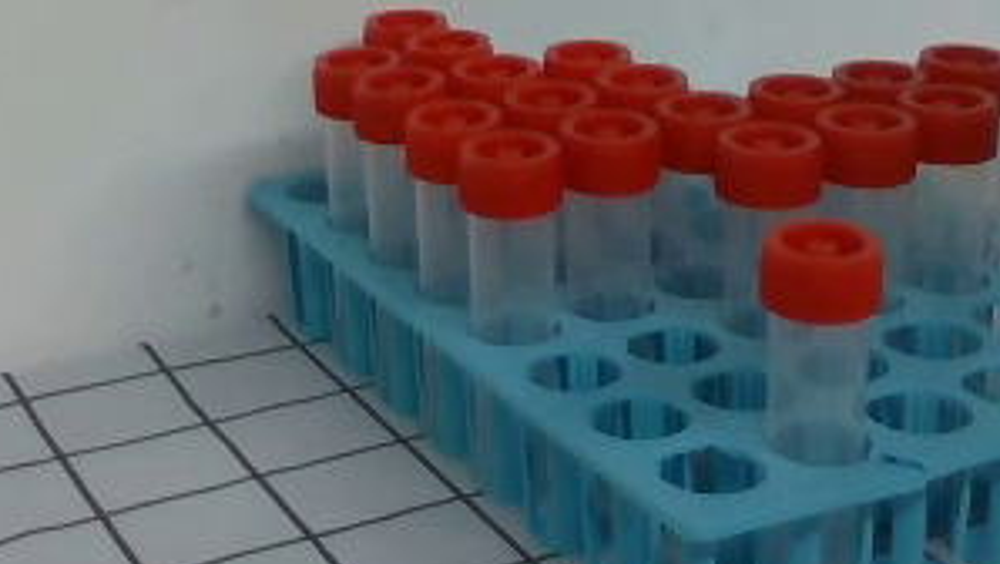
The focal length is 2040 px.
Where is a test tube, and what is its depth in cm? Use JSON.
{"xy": [505, 162], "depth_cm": 55.5}
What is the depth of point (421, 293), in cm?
60.9
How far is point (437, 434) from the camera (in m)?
0.62
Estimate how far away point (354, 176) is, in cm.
65.3
